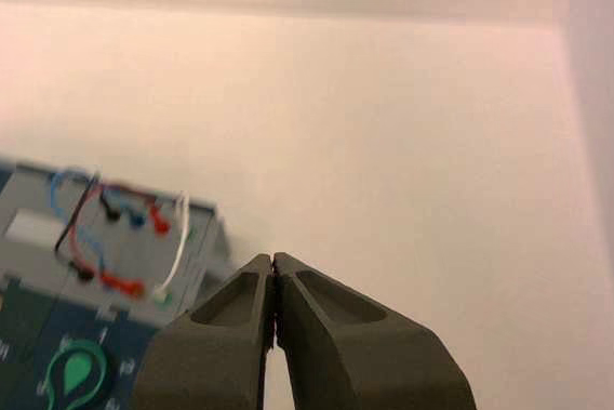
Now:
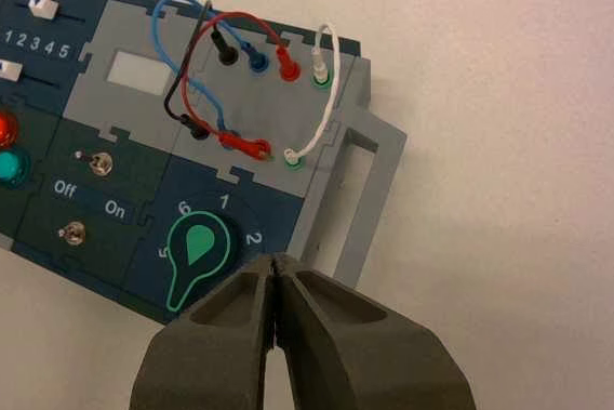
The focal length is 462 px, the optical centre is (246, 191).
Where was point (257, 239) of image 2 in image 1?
[129, 369]
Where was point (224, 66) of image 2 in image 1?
[108, 223]
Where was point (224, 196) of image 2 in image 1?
[102, 331]
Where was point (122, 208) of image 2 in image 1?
[6, 347]
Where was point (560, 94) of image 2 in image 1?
[366, 246]
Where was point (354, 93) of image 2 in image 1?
[211, 245]
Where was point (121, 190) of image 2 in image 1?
[7, 331]
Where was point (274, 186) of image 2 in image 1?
[145, 322]
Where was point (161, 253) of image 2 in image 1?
[40, 386]
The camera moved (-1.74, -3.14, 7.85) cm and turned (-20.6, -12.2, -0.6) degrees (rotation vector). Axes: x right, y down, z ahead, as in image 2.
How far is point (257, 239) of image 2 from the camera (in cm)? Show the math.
In image 1: (129, 369)
Lens distortion: small
With the camera's turn undone = (129, 369) rotated by (20.6, 12.2, 0.6) degrees = (234, 191)
Disparity in y = 191 - 239 = -48 px
Pixels from centre = 191 - 191 = 0 px
Depth = (focal length * move down - pixels from centre * move ahead) / disparity = (462 * (-3.14) - 0 * 7.85) / (-48) = (-1450.68 - 0) / (-48) = -1450.68 / (-48) = 30.2 cm
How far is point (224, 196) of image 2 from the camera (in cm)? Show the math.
In image 1: (102, 331)
Lens distortion: small
With the camera's turn undone = (102, 331) rotated by (20.6, 12.2, 0.6) degrees = (209, 157)
Disparity in y = 157 - 196 = -39 px
Pixels from centre = 157 - 191 = -34 px
Depth = (focal length * move down - pixels from centre * move ahead) / disparity = (462 * (-3.14) - (-34) * 7.85) / (-39) = (-1450.68 - (-266.9)) / (-39) = -1183.78 / (-39) = 30.4 cm
